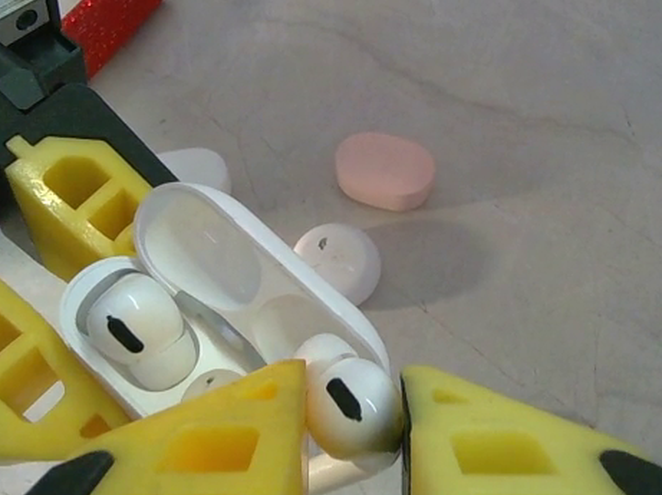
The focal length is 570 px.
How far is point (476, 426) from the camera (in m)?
0.07
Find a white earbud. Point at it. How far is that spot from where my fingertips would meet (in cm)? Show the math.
Where the fingertips would meet: at (357, 395), depth ~ 9.3 cm
White earbud: at (135, 324), depth ~ 10.0 cm
Forward = object depth - fingertip depth = 10.0 - 9.3 = 0.7 cm
Right of the fingertips ~ -3.9 cm
Down from the fingertips ~ -1.0 cm
Distance = sqrt(forward**2 + right**2 + down**2) = sqrt(0.7**2 + (-3.9)**2 + (-1.0)**2) = 4.1 cm
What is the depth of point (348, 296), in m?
0.29
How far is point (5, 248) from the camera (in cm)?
33.3
